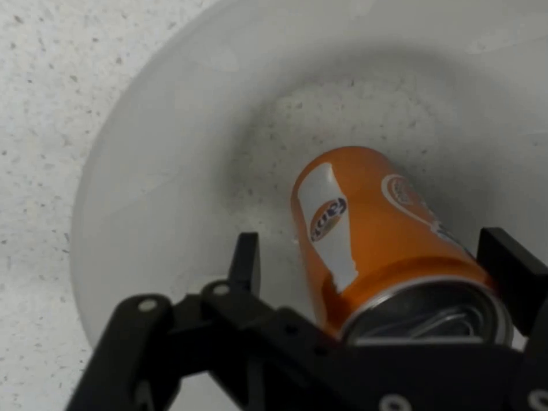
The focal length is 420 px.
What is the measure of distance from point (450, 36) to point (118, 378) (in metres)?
0.184

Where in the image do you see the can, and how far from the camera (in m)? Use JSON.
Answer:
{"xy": [373, 223], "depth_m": 0.140}

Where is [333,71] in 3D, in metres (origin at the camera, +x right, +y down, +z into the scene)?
(0.027, -0.060, 0.188)

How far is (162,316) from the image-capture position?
0.106 m

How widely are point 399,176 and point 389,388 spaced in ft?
0.372

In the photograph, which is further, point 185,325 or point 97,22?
point 97,22

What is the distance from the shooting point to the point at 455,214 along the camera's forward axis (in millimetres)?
227

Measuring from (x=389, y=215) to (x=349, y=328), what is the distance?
0.134 feet

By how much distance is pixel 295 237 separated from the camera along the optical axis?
22.6 cm

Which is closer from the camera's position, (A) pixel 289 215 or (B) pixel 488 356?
(B) pixel 488 356

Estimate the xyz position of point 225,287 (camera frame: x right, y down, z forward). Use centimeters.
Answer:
(-1.3, 2.3, 11.7)

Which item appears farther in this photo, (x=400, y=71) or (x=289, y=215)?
(x=289, y=215)

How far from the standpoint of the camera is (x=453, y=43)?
0.186 m

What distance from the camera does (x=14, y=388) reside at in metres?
0.261

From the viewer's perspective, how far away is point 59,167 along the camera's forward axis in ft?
0.656

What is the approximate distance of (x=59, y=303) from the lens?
235mm

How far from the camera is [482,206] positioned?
0.226m

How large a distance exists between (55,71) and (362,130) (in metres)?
0.137
